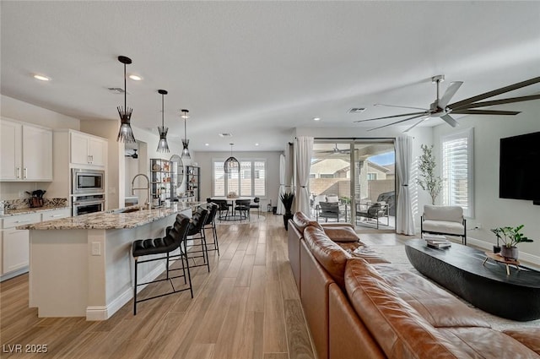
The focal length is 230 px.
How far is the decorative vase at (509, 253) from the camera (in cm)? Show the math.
Endpoints: (500, 252), (518, 252)
Physical size ≈ 18.5 cm
Size in the image = 518 - 500 = 18 px
Distance from the camera = focal length * physical size / size in the image = 230 * 18.5 / 18 = 236.4 cm
